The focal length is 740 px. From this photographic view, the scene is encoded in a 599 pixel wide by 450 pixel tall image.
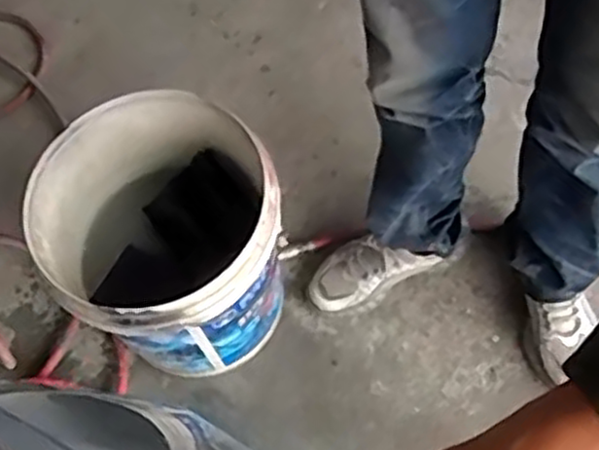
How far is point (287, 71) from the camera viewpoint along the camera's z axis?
1.411 meters

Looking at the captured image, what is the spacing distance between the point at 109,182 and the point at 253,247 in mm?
313

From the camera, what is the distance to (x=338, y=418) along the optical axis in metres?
1.145

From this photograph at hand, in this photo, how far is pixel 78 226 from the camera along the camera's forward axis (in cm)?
102.1

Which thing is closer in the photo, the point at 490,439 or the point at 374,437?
the point at 490,439

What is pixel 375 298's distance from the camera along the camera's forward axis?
3.885 feet

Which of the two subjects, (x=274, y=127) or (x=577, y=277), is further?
(x=274, y=127)

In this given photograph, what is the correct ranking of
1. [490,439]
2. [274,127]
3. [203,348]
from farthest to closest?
[274,127] → [203,348] → [490,439]

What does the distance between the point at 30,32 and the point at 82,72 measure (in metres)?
0.145

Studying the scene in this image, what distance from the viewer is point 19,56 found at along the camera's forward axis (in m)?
1.437

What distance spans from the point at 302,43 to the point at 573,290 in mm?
701

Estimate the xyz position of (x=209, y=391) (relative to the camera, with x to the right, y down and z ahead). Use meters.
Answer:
(-0.142, 0.260, 1.152)

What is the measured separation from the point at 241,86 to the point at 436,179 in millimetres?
530

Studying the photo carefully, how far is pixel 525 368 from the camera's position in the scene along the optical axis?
3.749ft

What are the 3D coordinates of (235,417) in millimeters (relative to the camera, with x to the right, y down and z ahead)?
(-99, 298, 1139)

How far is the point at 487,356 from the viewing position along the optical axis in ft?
3.799

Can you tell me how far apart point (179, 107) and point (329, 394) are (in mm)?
505

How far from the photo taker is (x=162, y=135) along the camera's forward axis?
1017mm

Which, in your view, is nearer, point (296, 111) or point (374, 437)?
point (374, 437)

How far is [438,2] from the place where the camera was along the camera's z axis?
74.0cm

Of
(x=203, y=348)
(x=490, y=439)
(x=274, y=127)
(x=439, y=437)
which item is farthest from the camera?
(x=274, y=127)

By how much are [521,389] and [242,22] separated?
858mm

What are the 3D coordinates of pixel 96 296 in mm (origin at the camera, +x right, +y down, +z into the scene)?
(-283, 100, 1014)
